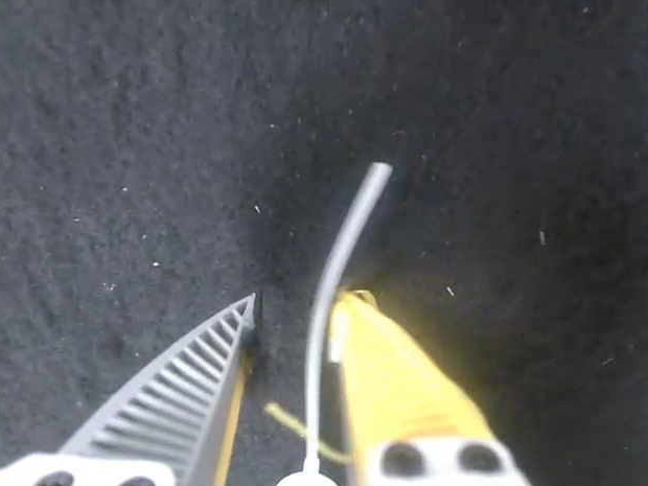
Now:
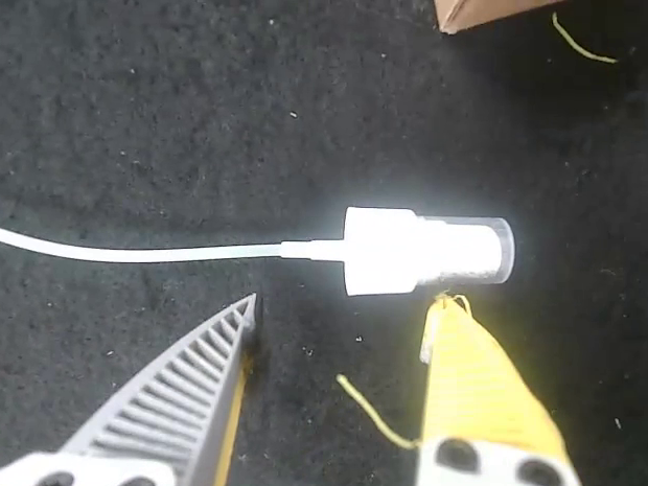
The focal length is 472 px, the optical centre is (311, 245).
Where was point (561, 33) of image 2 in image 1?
out of view
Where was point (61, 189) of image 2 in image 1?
out of view
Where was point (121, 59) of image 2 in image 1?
out of view
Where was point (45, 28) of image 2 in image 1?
out of view
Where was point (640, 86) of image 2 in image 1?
out of view
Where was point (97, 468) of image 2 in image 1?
on the gripper
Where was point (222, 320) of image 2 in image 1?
on the gripper
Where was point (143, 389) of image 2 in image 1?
on the gripper
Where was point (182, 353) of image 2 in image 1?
on the gripper
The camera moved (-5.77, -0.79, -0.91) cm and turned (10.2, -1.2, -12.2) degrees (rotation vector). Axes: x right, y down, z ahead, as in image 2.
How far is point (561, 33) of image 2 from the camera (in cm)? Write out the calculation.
In image 1: out of view, so can't triangulate
Depth by eye ≈ 13.6 cm
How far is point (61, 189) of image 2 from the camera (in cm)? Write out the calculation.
In image 1: out of view, so can't triangulate
Depth by eye ≈ 14.8 cm
